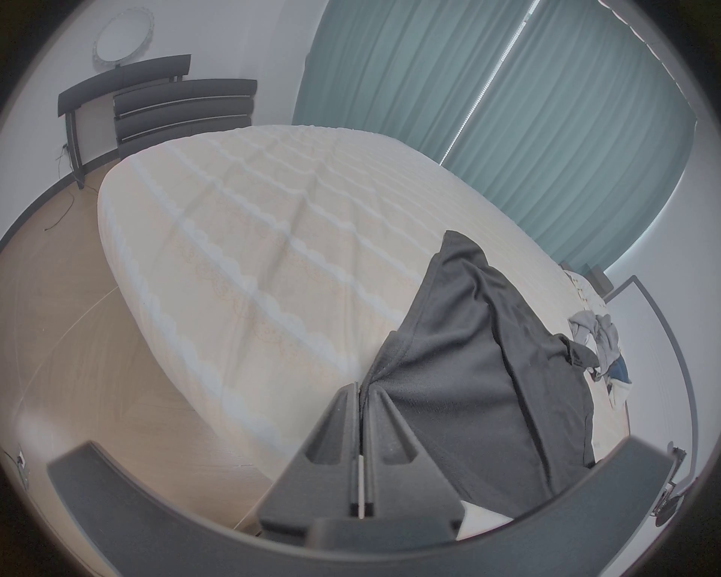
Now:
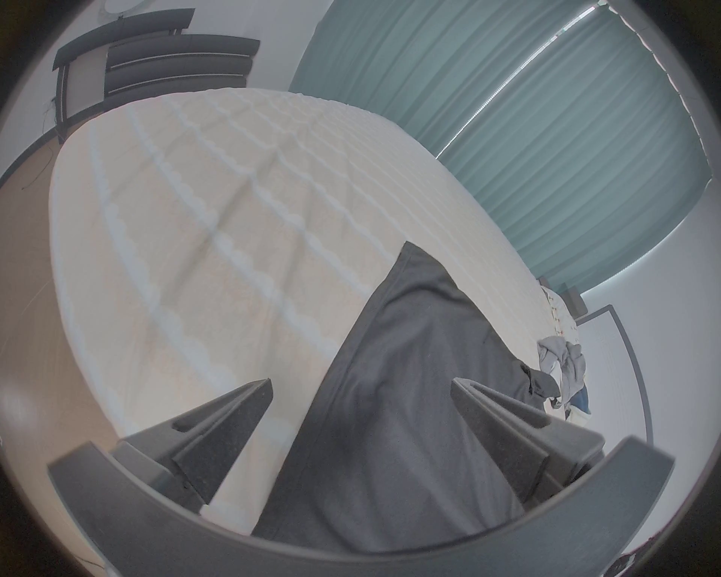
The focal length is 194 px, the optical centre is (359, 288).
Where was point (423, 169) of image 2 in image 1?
[432, 177]
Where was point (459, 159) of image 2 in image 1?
[462, 161]
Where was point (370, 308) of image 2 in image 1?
[420, 287]
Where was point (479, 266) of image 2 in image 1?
[501, 254]
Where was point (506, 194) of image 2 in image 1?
[513, 187]
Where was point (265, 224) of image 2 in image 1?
[326, 230]
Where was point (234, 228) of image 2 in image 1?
[303, 234]
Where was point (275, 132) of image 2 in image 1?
[307, 160]
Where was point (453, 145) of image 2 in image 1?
[454, 149]
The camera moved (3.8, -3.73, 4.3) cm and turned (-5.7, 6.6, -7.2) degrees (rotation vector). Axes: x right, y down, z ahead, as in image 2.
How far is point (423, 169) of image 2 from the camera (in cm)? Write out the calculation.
Same point in image 1: (432, 177)
Lens distortion: too large to triangulate
Depth by eye ≈ 63.2 cm
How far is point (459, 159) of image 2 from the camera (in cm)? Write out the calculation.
Same point in image 1: (462, 161)
Lens distortion: too large to triangulate
Depth by eye ≈ 117.7 cm
